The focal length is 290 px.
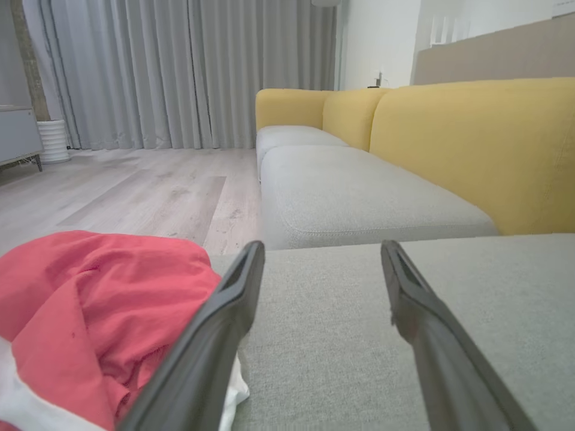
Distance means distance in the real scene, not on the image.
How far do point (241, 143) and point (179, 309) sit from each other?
11.923ft

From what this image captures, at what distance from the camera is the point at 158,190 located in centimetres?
205.8

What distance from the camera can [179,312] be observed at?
8.53 inches

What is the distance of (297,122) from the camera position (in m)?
2.786

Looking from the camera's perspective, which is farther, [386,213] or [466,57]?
[466,57]

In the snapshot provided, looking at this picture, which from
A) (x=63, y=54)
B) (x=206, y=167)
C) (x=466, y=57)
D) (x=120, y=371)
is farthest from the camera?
(x=63, y=54)

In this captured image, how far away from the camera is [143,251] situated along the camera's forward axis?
9.80 inches

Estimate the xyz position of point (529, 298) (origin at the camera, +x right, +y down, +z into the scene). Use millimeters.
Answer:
(282, 97, 302)

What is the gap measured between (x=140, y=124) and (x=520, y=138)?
12.159 feet

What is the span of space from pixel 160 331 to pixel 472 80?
153.8 centimetres

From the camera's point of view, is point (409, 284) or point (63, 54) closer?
point (409, 284)

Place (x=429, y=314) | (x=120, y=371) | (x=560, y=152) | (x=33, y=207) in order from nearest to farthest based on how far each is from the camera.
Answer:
(x=429, y=314) < (x=120, y=371) < (x=560, y=152) < (x=33, y=207)

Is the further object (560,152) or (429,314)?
(560,152)

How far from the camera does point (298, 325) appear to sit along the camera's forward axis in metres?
0.287

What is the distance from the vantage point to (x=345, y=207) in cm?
68.7

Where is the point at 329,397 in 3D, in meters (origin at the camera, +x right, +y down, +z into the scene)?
(0.032, 0.141, 0.215)

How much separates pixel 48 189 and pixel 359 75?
8.357 feet

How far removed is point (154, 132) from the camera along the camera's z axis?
3560mm

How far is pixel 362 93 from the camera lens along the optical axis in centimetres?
181.5

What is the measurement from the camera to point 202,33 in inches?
127.73

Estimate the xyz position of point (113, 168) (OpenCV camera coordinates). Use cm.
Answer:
(-146.5, -39.7, 265.7)

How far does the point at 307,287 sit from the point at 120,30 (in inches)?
150.83

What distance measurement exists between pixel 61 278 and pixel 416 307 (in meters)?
0.279
